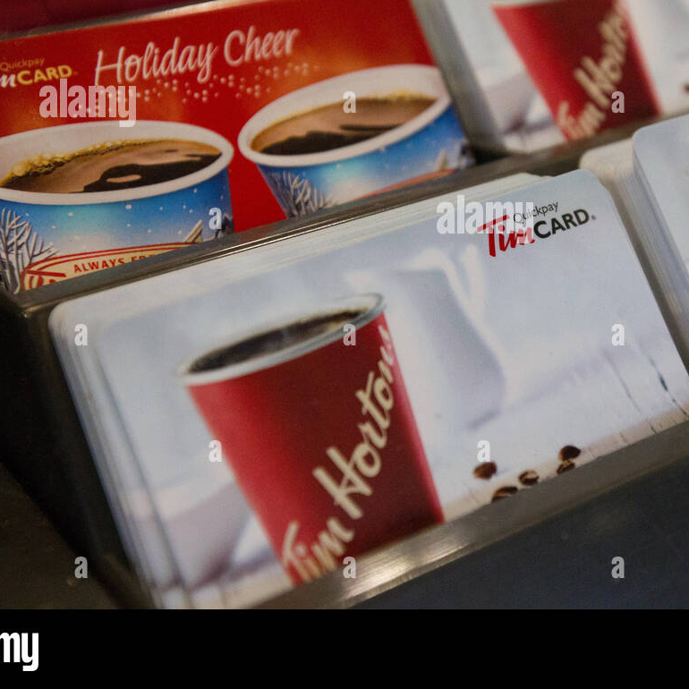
Lengthwise, the gift card at [367, 380] comes in at around 8.4 centimeters.
The gift card at [367, 380] has a depth from the camera of 22.5 centimeters.
